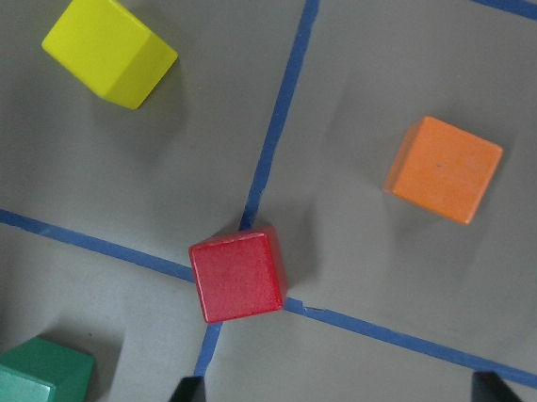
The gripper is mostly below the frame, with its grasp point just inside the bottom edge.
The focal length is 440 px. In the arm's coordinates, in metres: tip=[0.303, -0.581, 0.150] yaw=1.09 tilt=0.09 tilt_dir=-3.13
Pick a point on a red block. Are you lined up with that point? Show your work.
Red block: at (237, 267)
Going straight down, the gripper lands at: (330, 300)
Offset right in the image ~ -0.055 m
Offset up in the image ~ 0.030 m
Image right, in the arm's axes = (cos(yaw), sin(yaw)) = (cos(1.09), sin(1.09)) = (0.462, 0.887)
Image up, in the arm's axes = (-sin(yaw), cos(yaw)) = (-0.887, 0.462)
Move = offset right * image right + offset up * image up = -0.055 * (0.462, 0.887) + 0.030 * (-0.887, 0.462) = (-0.052, -0.035) m
Goal = tip + move = (0.303, -0.581) + (-0.052, -0.035) = (0.251, -0.616) m
Distance to move = sqrt((-0.052)**2 + (-0.035)**2) = 0.063 m
Lined up (within 0.02 m)? 0.063 >= 0.02, so no
